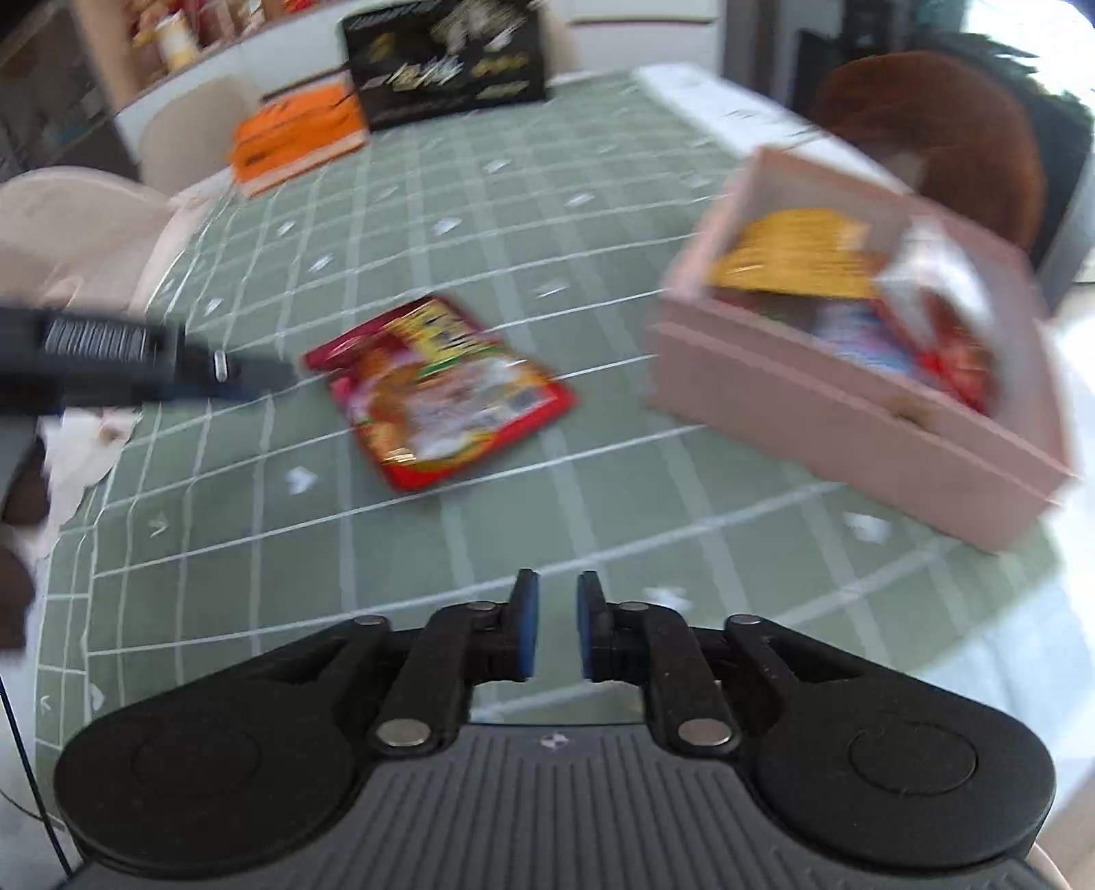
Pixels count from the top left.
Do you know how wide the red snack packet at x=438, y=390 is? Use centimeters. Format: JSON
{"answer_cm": 8.8}

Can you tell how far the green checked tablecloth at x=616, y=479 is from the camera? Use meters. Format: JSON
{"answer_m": 0.222}

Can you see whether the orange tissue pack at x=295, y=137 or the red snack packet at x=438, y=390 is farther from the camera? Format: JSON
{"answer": "orange tissue pack"}

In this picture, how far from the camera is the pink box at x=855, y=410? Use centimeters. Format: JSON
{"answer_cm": 16.7}

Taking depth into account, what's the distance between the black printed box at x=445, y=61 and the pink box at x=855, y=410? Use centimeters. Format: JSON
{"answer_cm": 57.5}

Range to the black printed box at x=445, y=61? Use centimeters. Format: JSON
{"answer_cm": 44.5}

